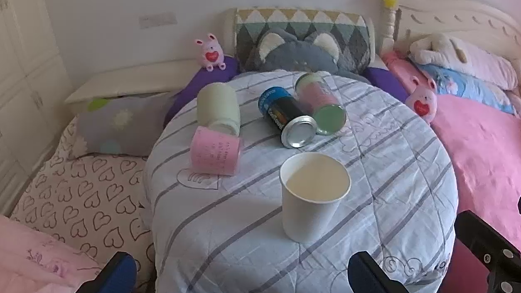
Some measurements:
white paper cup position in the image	(311, 204)
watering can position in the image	not in the image
